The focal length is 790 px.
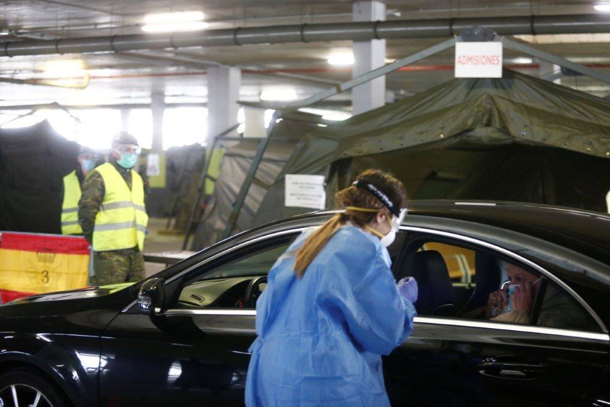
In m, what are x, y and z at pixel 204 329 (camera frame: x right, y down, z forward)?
(-0.45, 0.56, 3.51)

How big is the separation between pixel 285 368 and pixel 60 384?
1661mm

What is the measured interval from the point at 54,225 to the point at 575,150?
1046 cm

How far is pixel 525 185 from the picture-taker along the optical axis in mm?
8977

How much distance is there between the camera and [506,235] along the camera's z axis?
304 cm

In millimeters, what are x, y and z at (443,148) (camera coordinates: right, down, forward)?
(1474, -580, 8438)

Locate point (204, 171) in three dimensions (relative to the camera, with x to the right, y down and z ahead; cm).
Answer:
(-185, -59, 1465)

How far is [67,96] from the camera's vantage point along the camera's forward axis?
3116 cm

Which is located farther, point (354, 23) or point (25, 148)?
point (25, 148)

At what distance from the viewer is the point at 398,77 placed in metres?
23.7

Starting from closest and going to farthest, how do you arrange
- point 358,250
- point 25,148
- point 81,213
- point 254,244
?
point 358,250 < point 254,244 < point 81,213 < point 25,148

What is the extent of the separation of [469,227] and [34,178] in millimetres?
12469

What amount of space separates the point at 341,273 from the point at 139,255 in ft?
15.8

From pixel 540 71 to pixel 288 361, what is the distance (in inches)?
701

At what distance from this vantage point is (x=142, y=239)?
7008 millimetres

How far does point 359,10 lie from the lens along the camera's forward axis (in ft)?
39.3

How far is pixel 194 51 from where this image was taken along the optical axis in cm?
1833

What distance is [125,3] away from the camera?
39.6ft

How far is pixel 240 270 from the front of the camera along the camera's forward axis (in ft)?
15.1

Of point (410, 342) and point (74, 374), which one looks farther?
point (74, 374)

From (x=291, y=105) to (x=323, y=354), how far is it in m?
6.03

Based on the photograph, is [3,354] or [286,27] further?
[286,27]

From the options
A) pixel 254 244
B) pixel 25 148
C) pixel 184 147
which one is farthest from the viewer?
pixel 184 147
